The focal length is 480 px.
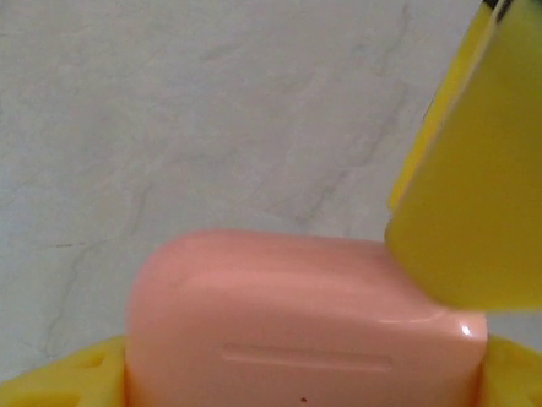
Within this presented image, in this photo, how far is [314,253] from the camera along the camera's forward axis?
77 mm

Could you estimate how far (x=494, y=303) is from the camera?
59 millimetres

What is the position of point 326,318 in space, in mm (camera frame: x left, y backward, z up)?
(-8, -71, -17)

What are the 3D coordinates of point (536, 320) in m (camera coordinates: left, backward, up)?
(-0.170, -0.300, -0.075)

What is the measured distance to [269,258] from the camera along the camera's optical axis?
0.246 feet

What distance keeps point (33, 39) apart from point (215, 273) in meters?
0.40

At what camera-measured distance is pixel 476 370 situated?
74mm

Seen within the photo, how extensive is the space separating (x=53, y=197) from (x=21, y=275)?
2.17 inches

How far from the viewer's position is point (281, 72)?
38.9 cm

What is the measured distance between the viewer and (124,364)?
0.08 m

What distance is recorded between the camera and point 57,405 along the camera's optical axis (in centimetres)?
7.2

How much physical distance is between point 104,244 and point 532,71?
1.017ft

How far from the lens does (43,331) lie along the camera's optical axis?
29.4 cm

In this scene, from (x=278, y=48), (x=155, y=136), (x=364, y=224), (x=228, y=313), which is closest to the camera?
(x=228, y=313)

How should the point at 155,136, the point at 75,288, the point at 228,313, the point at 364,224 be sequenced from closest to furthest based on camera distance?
1. the point at 228,313
2. the point at 75,288
3. the point at 364,224
4. the point at 155,136

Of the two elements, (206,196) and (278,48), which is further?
(278,48)

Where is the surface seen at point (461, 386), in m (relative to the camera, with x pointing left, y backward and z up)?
(-0.030, -0.074, -0.028)

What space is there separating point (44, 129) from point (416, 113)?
0.925 feet

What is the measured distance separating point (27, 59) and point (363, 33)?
0.913ft

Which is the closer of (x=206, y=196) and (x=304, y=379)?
(x=304, y=379)

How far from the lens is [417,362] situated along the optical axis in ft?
0.23

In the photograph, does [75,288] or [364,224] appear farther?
[364,224]

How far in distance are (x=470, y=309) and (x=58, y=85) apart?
384mm
